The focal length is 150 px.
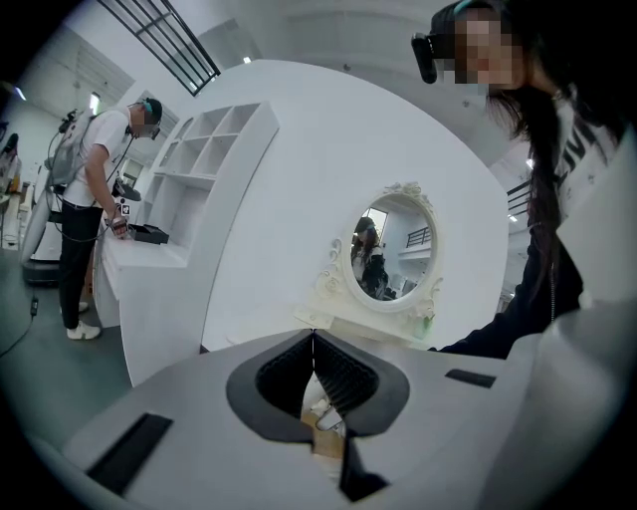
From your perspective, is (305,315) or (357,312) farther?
(357,312)

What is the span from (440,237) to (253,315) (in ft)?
3.682

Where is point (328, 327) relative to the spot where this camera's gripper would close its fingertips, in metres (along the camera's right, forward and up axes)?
(0.050, 0.489, -0.255)

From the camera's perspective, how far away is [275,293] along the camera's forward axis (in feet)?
2.592

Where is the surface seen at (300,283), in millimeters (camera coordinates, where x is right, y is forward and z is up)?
(-78, 765, -149)

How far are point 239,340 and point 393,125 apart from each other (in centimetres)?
138.7

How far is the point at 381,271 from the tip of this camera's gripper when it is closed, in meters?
0.689

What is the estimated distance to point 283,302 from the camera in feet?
2.536

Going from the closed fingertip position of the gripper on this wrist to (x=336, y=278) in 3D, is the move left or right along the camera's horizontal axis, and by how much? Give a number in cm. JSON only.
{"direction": "right", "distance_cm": 9.7}

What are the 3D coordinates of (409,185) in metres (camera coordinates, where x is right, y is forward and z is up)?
(0.500, 0.679, 0.366)

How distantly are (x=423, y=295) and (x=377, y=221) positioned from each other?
0.445 m

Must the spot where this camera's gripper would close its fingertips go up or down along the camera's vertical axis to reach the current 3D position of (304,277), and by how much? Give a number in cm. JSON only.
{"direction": "down", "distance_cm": 6.4}

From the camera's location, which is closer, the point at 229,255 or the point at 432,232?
the point at 432,232

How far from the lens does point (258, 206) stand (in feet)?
2.869

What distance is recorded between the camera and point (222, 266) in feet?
2.940

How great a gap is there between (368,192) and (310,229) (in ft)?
1.212

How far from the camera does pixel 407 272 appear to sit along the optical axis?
27.40 inches

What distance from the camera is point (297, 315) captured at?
0.624 m

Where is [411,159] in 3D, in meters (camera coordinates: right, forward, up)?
(0.568, 0.710, 0.560)

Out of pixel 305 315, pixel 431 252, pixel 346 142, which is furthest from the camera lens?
pixel 346 142

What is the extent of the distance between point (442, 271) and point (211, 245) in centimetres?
130.3

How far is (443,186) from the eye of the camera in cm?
67.0

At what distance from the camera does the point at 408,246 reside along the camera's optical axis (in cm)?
70.7

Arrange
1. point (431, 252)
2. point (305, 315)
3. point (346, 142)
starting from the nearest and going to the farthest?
point (305, 315) < point (431, 252) < point (346, 142)

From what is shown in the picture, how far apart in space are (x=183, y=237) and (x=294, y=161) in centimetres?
101.1

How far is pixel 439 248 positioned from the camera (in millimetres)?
651
